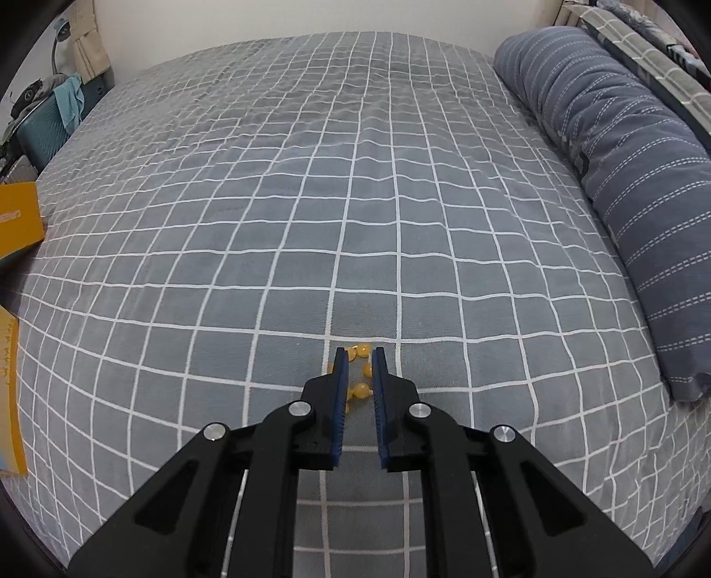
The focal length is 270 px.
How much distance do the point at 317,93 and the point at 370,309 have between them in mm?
445

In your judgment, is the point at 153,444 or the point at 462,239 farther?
the point at 462,239

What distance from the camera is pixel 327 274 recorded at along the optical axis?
0.679 ft

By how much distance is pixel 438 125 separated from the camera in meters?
0.363

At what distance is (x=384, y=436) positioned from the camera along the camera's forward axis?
7.5 centimetres

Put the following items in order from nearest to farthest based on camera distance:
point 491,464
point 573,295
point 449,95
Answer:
point 491,464, point 573,295, point 449,95

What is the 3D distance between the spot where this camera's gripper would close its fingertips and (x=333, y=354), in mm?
50

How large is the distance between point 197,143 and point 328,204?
0.885ft

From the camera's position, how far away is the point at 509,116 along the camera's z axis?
0.431 meters

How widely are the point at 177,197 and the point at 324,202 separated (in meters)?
0.181

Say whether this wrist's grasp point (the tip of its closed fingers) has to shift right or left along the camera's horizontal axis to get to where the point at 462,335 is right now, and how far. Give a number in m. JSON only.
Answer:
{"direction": "right", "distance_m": 0.070}

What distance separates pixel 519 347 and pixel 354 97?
465mm

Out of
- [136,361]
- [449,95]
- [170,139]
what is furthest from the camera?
[449,95]

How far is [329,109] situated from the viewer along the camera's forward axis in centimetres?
37.4

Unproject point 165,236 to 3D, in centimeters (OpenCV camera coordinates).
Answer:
(-20.0, -5.4, 22.1)

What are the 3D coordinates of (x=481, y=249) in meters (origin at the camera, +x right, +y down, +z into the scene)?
(0.108, -0.037, 0.231)

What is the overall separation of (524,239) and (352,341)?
8.00 inches

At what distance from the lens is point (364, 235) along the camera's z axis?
0.231 meters

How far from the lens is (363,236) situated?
23.0cm

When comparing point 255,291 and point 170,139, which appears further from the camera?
point 170,139

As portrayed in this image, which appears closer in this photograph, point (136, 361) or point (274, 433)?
point (274, 433)

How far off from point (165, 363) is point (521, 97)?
78.7 centimetres

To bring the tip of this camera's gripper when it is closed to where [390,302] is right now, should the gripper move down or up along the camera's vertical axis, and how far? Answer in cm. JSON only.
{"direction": "up", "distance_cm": 2.7}

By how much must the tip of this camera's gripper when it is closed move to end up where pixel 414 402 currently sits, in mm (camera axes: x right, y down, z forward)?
(16, 2, -43)

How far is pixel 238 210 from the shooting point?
9.53 inches

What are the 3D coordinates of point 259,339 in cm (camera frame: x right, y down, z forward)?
(-7.0, 3.4, 17.5)

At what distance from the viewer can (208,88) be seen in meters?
0.447
